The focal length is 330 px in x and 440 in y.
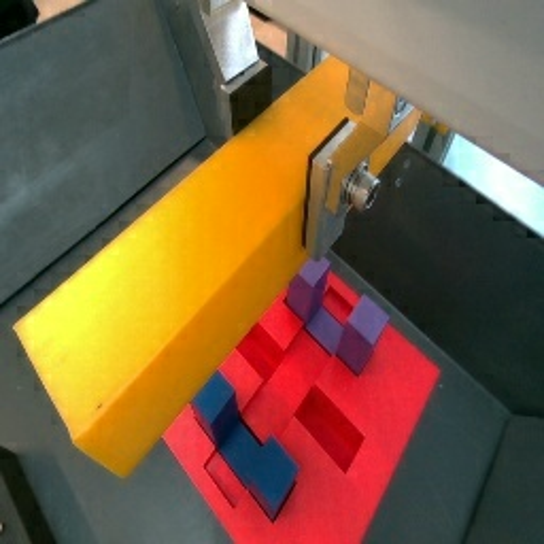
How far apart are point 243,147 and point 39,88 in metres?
0.455

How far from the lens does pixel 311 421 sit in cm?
37.1

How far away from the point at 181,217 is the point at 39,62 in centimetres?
47.1

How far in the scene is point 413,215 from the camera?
374 millimetres

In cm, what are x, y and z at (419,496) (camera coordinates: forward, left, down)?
(34.8, -16.3, 17.8)

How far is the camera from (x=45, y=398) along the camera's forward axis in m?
0.383

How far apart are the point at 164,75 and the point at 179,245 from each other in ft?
1.652

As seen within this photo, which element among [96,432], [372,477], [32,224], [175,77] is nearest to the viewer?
[96,432]

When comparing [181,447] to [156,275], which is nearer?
[156,275]

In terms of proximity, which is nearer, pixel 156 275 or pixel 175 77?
pixel 156 275

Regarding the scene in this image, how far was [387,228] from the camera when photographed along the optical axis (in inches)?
15.91

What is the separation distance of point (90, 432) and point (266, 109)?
0.371 ft

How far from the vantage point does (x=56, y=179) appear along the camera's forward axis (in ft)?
1.516

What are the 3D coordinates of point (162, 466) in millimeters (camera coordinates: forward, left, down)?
(355, 111, 158)

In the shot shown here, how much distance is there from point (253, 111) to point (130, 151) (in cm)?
43.7

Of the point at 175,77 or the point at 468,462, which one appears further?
the point at 175,77

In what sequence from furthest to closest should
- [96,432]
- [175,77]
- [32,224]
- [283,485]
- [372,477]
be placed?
1. [175,77]
2. [32,224]
3. [372,477]
4. [283,485]
5. [96,432]

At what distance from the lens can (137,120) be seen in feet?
1.697

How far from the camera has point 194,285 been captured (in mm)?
102

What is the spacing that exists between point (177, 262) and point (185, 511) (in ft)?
0.992

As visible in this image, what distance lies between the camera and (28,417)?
14.73 inches

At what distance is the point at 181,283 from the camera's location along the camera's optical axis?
102 mm

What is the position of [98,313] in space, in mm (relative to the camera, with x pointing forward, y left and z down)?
(97, 49, 9)
